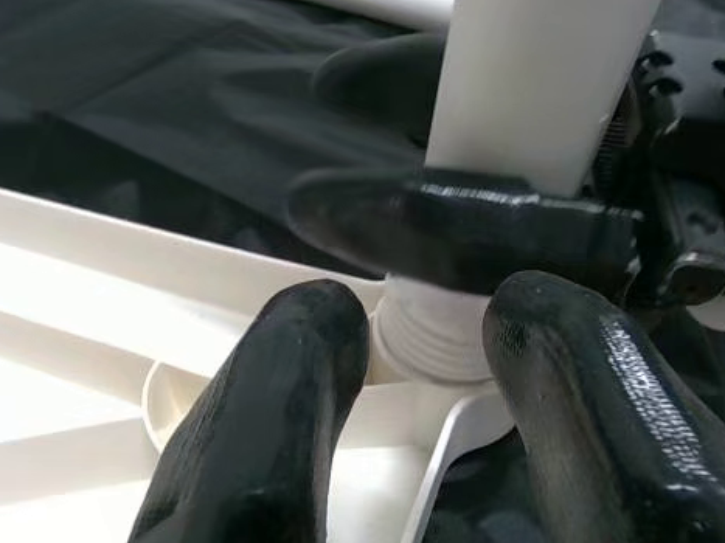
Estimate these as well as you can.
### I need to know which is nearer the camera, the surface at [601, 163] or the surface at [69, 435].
The surface at [601, 163].

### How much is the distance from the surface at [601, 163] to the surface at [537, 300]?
Around 79 millimetres.

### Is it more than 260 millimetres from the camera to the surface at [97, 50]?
Yes.

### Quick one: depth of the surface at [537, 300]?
Around 82 millimetres.

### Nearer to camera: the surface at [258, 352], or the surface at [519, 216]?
The surface at [258, 352].

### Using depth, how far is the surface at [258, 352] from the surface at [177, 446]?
Around 13 millimetres.

